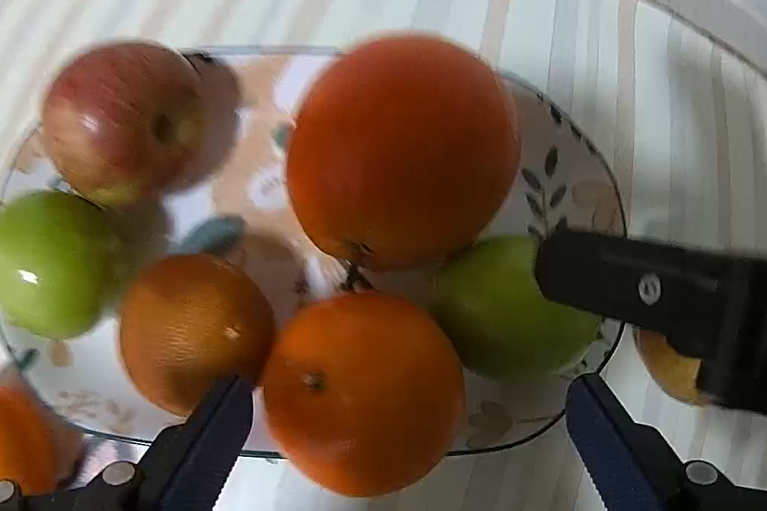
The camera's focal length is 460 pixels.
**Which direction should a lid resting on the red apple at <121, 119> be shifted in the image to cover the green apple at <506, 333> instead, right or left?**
right

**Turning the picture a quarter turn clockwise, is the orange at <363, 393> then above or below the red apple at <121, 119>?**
below

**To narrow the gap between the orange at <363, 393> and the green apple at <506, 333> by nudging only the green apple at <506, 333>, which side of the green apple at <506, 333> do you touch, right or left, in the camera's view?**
right

